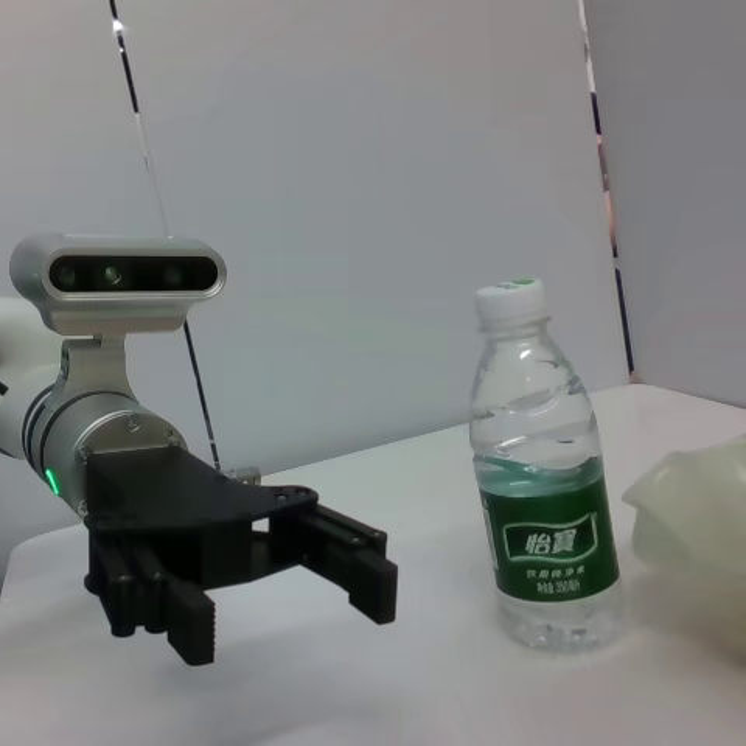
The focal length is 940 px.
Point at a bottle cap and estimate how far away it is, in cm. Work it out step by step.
Location: (513, 303)
Edges: (477, 311), (544, 297)
Apparent size = sqrt((544 - 477)**2 + (311 - 297)**2) = 68 px
Actual size ~ 3.1 cm
Distance from the camera = focal length * actual size / apparent size = 940 * 3.1 / 68 = 42.9 cm
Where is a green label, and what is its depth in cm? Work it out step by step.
Location: (550, 543)
Edges: (491, 551), (611, 532)
Apparent size = sqrt((611 - 491)**2 + (551 - 532)**2) = 121 px
Actual size ~ 5.7 cm
Distance from the camera = focal length * actual size / apparent size = 940 * 5.7 / 121 = 44.3 cm
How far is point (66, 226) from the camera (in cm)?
82.3
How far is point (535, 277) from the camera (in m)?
0.895
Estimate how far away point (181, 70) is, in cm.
81.7
